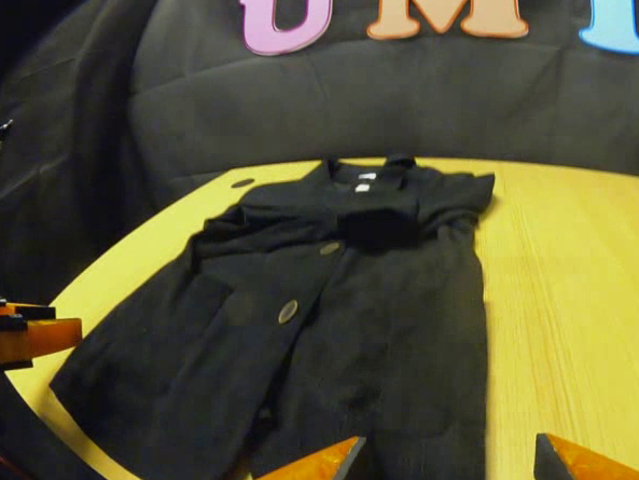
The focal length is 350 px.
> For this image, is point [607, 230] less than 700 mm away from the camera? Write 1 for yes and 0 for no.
1
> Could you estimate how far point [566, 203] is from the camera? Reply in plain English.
Seen from the camera, point [566, 203] lies at a depth of 471 mm.
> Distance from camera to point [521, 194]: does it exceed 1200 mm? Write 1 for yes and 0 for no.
0
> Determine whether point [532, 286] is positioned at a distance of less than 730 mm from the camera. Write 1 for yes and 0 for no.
1
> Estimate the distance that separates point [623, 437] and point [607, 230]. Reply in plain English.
distance from point [623, 437] to point [607, 230] is roughly 371 mm
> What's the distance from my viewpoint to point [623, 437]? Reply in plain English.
Measured from the camera, point [623, 437] is 124 mm away.
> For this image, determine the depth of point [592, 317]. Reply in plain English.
The estimated depth of point [592, 317] from the camera is 234 mm.
